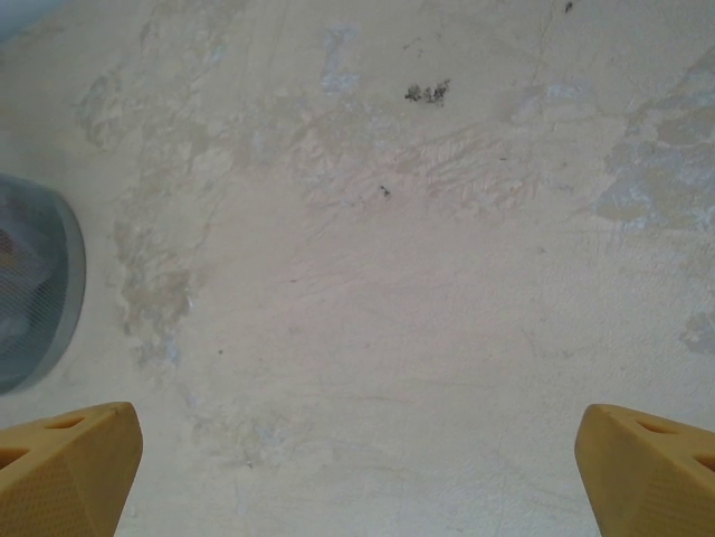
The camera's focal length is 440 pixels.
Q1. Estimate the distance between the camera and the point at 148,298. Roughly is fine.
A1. 38 cm

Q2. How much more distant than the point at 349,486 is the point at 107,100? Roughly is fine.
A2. 14 cm

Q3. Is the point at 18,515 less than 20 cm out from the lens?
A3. Yep

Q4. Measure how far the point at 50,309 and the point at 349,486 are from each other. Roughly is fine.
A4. 29 cm

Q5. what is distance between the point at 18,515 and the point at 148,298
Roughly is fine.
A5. 34 cm

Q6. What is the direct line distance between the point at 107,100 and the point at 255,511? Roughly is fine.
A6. 40 cm

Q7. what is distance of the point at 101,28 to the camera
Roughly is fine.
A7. 45 cm

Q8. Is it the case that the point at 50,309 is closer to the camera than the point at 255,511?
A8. Nope

